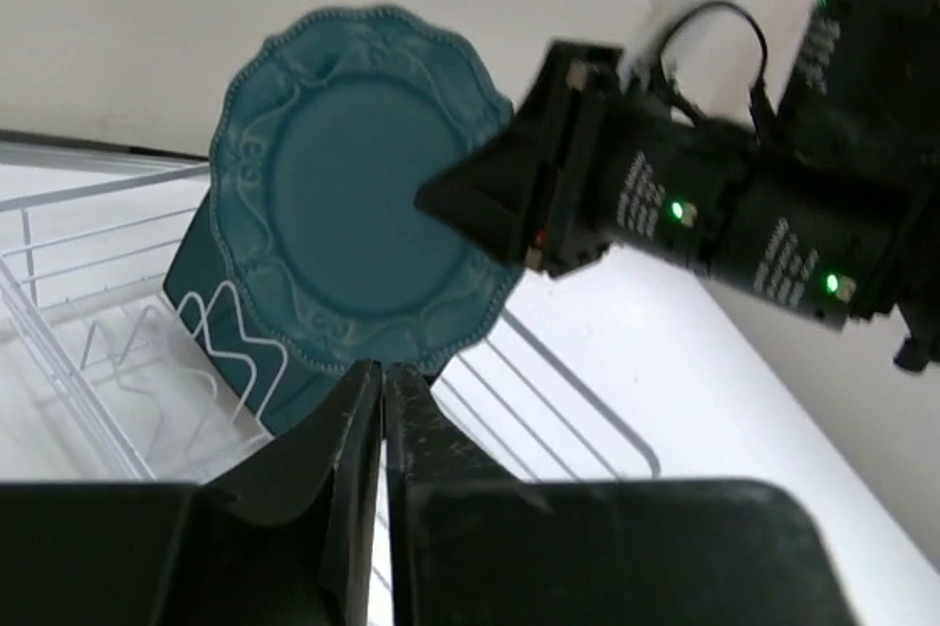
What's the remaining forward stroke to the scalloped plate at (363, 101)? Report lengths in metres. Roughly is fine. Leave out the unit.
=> 0.22
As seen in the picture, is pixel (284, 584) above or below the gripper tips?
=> Below.
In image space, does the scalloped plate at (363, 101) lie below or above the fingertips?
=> Above.
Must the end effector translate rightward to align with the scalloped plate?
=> No.
